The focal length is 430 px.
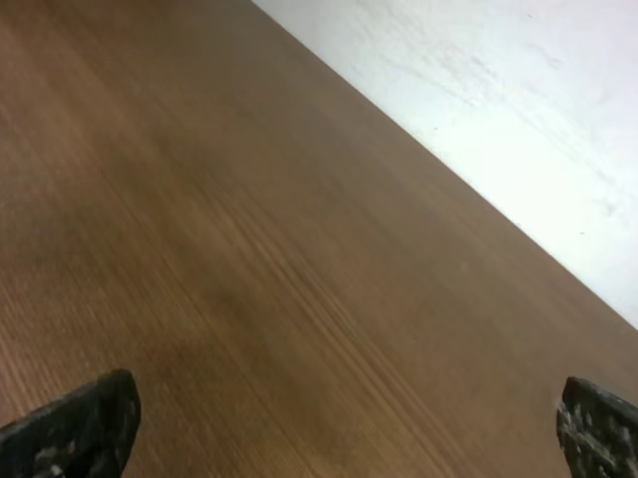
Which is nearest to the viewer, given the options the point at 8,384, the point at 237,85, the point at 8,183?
the point at 8,384

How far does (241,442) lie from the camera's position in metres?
0.240

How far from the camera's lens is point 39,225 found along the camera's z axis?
294 mm

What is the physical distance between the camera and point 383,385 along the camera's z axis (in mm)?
306

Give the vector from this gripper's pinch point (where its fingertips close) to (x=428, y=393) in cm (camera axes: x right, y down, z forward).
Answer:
(7.5, 8.1, 22.2)

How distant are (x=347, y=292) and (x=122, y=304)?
0.170 metres

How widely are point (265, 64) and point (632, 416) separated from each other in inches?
26.50

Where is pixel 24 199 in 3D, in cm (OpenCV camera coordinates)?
(-19.6, -2.6, 30.3)

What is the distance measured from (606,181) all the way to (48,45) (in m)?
0.655

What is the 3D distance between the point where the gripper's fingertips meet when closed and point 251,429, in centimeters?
17.6

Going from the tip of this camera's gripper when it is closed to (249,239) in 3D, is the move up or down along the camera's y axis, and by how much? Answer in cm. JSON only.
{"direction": "up", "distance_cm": 3.4}

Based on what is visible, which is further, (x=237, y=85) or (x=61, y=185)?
(x=237, y=85)

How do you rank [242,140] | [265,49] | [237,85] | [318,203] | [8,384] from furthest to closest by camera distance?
1. [265,49]
2. [237,85]
3. [242,140]
4. [318,203]
5. [8,384]

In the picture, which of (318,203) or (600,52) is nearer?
(318,203)

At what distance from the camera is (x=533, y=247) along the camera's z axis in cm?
58.3

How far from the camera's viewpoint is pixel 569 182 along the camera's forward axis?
0.553 m

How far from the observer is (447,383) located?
332 millimetres

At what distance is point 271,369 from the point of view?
0.281m

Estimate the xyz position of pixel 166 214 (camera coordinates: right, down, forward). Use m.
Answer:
(-0.118, -0.019, 0.346)

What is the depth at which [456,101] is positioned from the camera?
0.636 metres

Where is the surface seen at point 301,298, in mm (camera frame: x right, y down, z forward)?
(-13, 46, 337)

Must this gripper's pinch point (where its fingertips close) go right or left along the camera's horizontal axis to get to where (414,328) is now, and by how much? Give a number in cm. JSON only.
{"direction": "right", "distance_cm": 7.4}

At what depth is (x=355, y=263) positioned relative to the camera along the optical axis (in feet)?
1.302

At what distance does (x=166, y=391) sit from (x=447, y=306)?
0.262m

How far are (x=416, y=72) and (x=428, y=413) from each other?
54.0 centimetres

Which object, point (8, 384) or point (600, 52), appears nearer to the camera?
point (8, 384)

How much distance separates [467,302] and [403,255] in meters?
0.079
